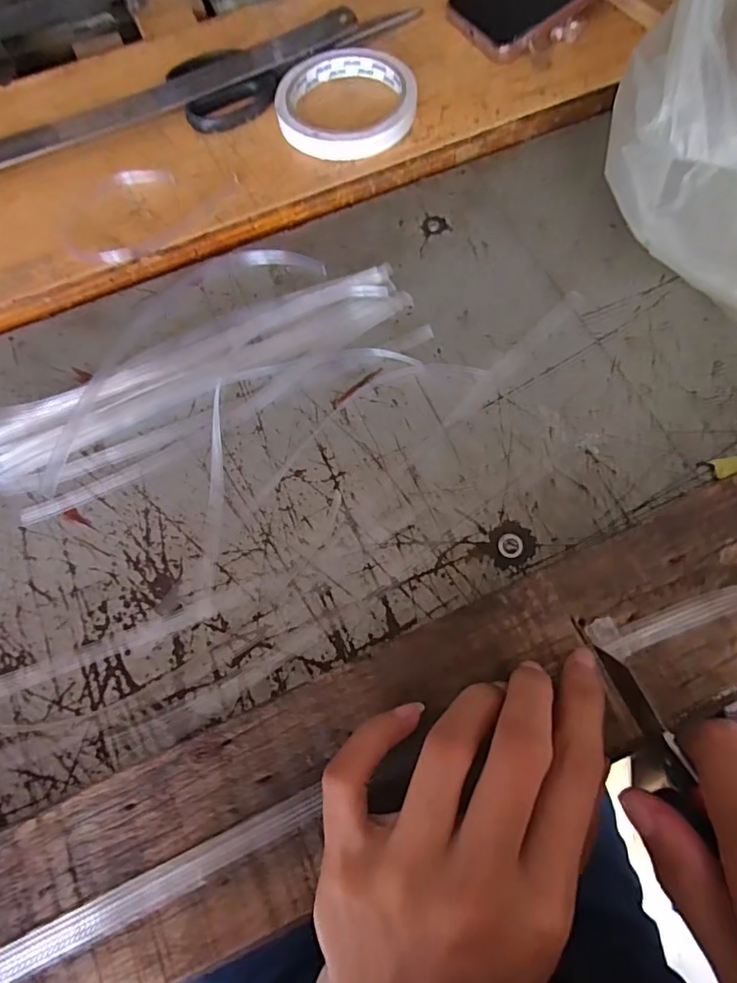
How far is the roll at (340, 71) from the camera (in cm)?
34.7
